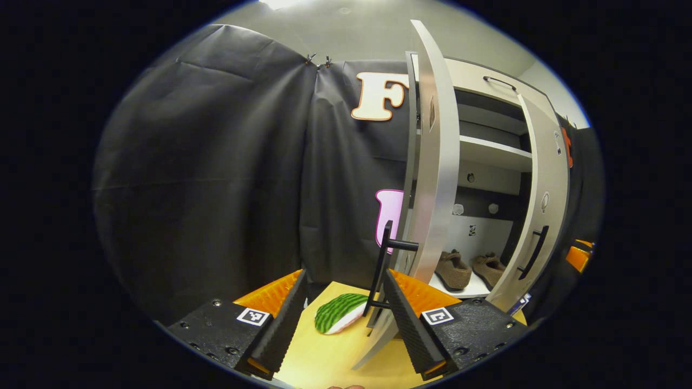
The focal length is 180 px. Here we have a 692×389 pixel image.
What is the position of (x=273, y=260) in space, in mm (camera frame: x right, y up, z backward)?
(-275, -274, -574)

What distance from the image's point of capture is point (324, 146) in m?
0.737

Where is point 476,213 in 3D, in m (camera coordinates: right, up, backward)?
(0.503, -0.073, -0.525)

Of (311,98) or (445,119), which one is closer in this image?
(445,119)

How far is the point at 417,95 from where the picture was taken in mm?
337

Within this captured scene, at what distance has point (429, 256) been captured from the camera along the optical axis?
11.6 cm

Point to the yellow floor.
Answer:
[335, 356]

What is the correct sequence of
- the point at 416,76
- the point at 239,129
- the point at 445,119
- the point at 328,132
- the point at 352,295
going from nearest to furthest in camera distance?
the point at 445,119 → the point at 416,76 → the point at 239,129 → the point at 352,295 → the point at 328,132

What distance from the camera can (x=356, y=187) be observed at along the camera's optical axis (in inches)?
29.13

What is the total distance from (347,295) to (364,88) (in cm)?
104.6

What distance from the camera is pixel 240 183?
44.6 centimetres

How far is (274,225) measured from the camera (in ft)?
1.920

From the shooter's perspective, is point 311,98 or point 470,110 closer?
point 470,110

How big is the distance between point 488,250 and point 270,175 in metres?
0.923

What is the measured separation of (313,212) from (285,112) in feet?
1.633

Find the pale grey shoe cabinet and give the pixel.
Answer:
(481, 86)

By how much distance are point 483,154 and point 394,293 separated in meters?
0.508

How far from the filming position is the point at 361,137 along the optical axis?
2.331 ft

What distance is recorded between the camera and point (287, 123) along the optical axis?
0.604m
